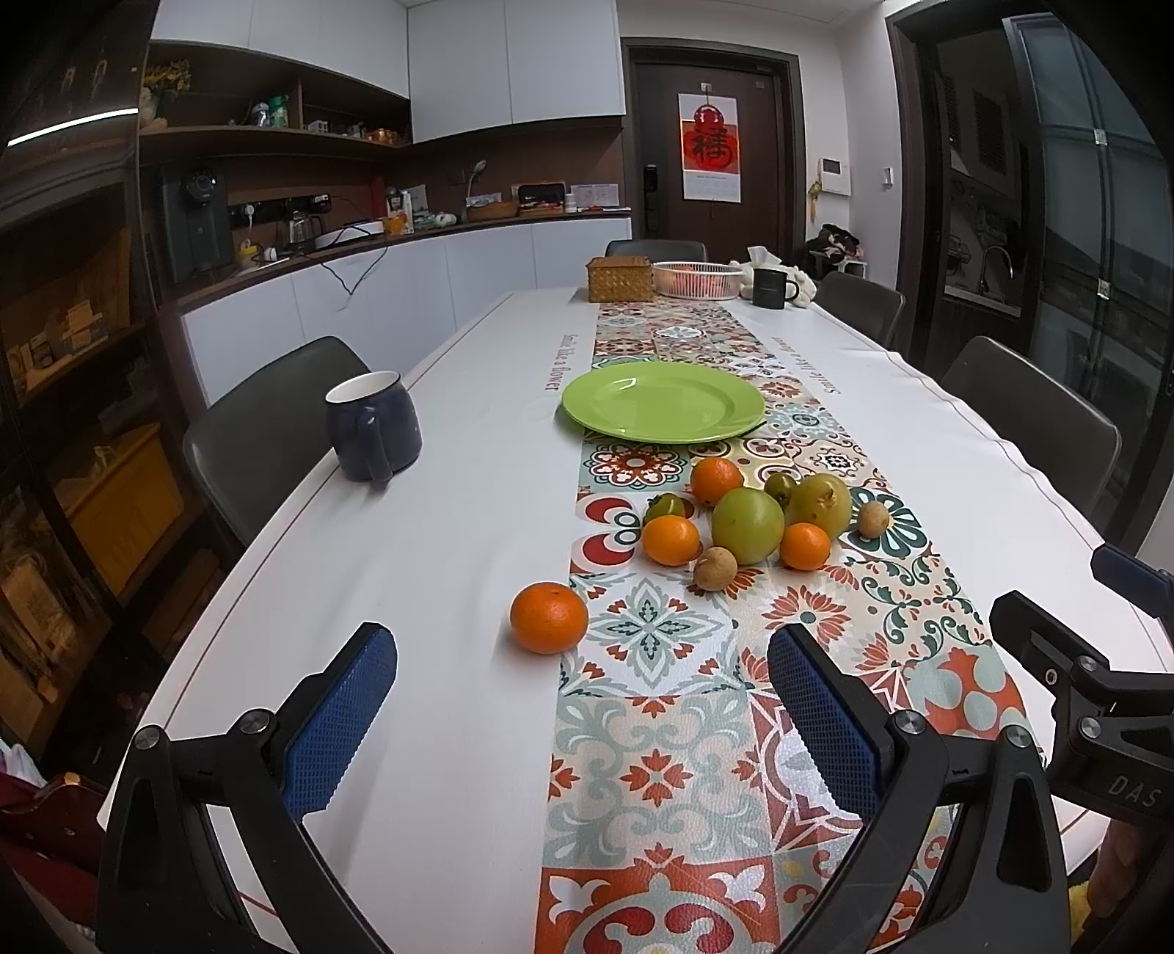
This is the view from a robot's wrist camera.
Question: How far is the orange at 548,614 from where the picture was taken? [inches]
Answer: 8.8 in.

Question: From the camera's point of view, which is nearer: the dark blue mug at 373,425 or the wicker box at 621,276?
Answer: The dark blue mug.

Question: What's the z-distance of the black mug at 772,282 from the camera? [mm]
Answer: 927 mm.

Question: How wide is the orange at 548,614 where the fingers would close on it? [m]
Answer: 0.040 m.

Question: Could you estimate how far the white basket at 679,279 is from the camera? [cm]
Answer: 100.7 cm.

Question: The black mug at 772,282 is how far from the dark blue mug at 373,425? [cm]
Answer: 97.2 cm.

